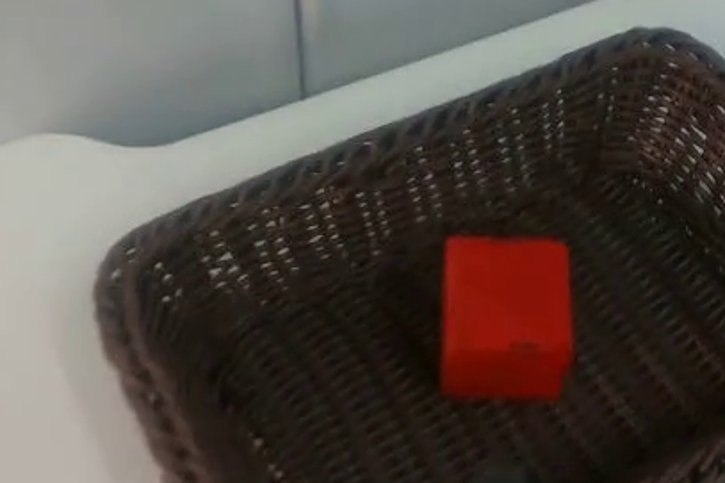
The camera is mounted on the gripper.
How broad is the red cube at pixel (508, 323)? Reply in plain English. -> The width of the red cube at pixel (508, 323) is 0.048 m.
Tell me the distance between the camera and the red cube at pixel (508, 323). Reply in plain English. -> The distance between the lens and the red cube at pixel (508, 323) is 0.415 m.
